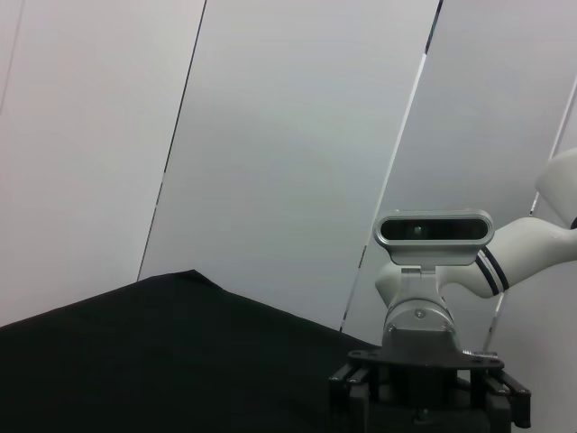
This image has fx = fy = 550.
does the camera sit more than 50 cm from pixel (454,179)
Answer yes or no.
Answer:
Yes
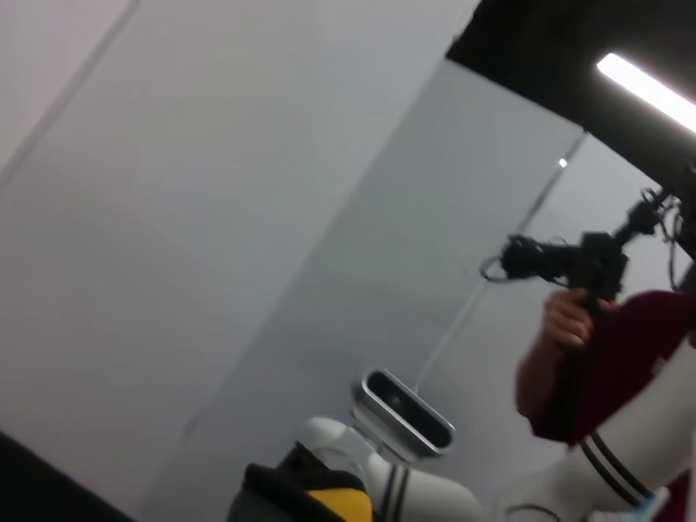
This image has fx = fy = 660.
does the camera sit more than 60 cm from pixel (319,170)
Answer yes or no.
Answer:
Yes
